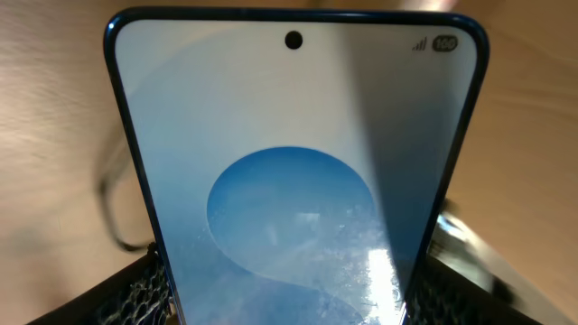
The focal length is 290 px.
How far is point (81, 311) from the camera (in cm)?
5.8
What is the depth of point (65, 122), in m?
0.151
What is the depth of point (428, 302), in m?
0.082
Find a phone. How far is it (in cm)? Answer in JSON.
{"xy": [295, 109], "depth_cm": 6.5}
